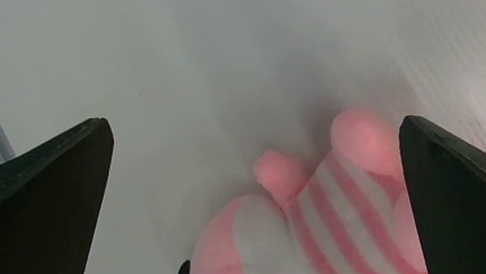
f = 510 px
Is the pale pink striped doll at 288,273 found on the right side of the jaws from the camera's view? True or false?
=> true
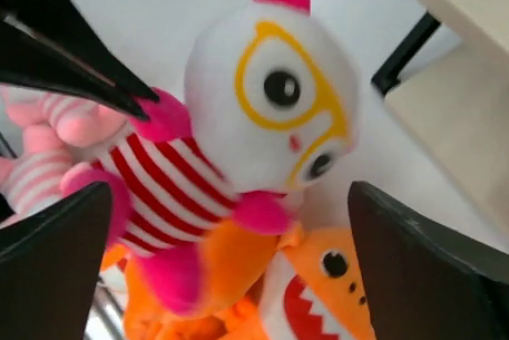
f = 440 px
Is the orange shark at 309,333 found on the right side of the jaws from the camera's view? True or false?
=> true
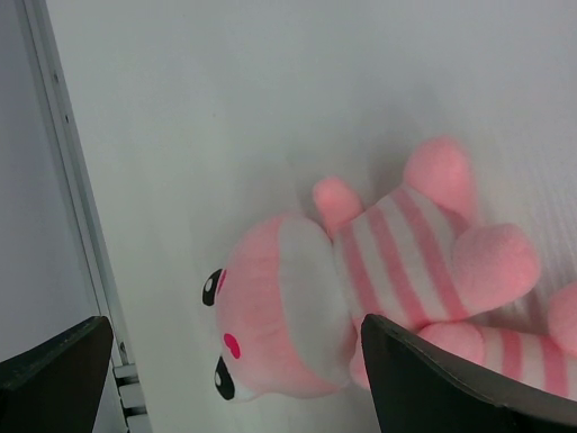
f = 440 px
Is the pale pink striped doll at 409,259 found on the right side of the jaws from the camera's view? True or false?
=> true
